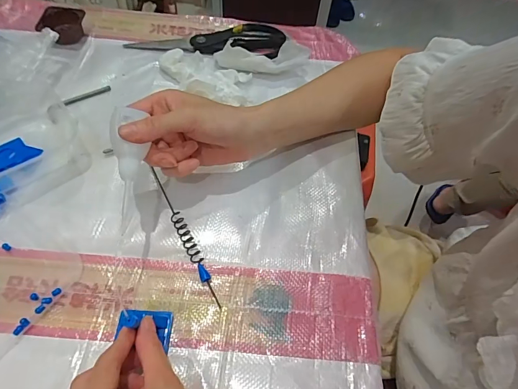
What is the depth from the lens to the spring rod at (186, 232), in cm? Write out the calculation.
Edge pixels: (151, 166), (221, 309)
Actual size parallel to the image plane ~ 15.8 cm
Size in pixels = sqrt((221 - 151)**2 + (309 - 166)**2) = 159 px
Focal length ~ 360 px
Depth = focal length * actual size / size in pixels = 360 * 15.8 / 159 = 35.8 cm
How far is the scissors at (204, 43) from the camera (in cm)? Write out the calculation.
Edge pixels: (124, 44), (278, 54)
Actual size parallel to the image plane ~ 22.1 cm
Size in pixels = sqrt((278 - 124)**2 + (54 - 44)**2) = 154 px
Depth = focal length * actual size / size in pixels = 360 * 22.1 / 154 = 51.7 cm
